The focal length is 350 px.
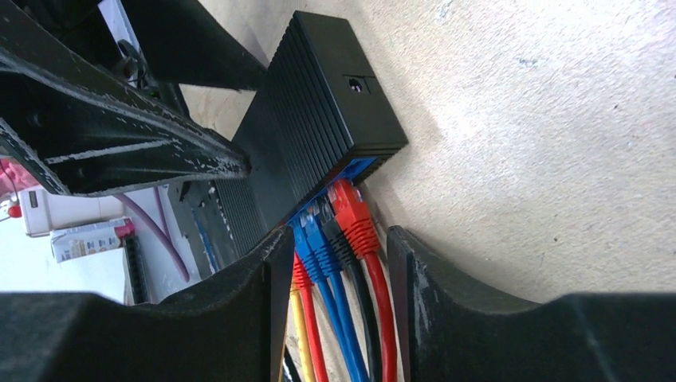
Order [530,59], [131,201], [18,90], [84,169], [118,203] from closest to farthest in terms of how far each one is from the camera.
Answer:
1. [530,59]
2. [18,90]
3. [84,169]
4. [131,201]
5. [118,203]

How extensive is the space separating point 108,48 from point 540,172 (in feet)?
0.727

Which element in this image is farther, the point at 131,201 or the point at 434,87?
the point at 131,201

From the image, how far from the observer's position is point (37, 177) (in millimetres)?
147

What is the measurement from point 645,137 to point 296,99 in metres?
0.119

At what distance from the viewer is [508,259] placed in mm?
115

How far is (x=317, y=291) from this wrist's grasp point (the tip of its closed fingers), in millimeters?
66

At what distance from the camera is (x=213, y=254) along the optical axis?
0.341 meters

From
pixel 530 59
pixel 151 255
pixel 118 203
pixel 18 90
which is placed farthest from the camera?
pixel 118 203

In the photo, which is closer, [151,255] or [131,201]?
[131,201]

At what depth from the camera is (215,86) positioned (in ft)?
0.688

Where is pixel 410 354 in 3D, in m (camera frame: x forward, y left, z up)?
(0.097, -0.019, -0.045)

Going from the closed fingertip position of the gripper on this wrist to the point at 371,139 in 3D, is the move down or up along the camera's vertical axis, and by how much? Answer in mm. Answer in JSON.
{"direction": "up", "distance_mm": 47}

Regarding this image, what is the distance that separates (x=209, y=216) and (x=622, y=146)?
0.322 metres

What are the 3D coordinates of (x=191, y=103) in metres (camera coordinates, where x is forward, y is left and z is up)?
(0.339, 0.150, 0.091)

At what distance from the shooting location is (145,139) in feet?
0.488

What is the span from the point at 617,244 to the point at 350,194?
92mm

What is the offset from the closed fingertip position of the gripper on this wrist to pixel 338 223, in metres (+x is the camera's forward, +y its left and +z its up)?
(0.006, 0.001, 0.014)

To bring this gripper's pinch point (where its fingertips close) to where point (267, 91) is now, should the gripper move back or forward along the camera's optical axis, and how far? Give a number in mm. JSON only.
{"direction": "forward", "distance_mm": 22}

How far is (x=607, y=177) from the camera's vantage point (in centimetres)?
9.1

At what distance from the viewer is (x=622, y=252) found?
0.298 feet

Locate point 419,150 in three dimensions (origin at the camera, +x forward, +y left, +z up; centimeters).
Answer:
(13.6, -3.0, 1.8)

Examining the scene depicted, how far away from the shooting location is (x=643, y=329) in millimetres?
32

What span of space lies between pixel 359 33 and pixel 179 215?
0.338 metres

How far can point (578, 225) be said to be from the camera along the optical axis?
0.320ft

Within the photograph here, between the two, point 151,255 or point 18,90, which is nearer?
point 18,90

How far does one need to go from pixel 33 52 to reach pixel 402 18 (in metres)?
0.128
